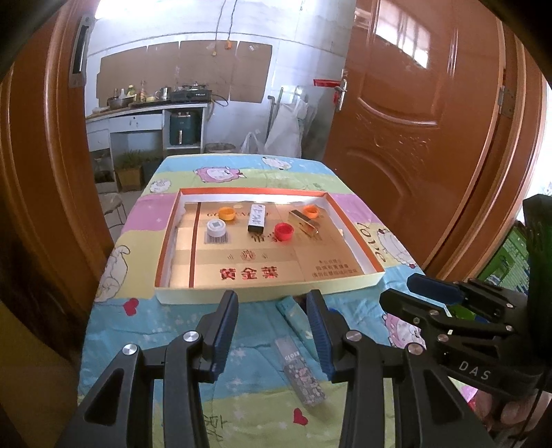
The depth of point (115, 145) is 129.6 cm.
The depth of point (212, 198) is 38.6 cm.
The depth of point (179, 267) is 26.0 cm.
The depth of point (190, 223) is 33.1 cm.
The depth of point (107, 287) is 20.8 cm.
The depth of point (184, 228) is 31.8 cm.
